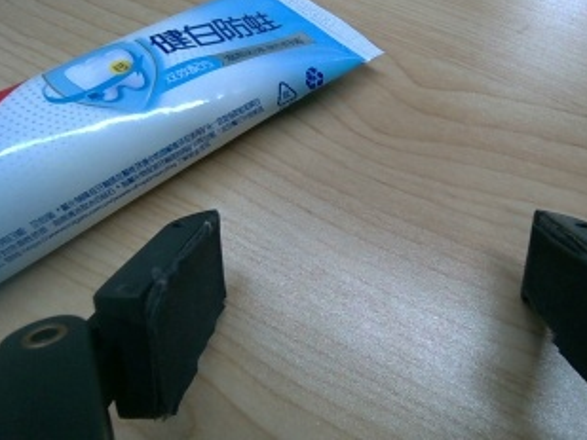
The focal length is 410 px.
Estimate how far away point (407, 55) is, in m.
0.147
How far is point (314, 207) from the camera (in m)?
0.118
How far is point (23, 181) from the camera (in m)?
0.091
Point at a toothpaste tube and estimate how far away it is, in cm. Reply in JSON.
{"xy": [54, 150], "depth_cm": 9.5}
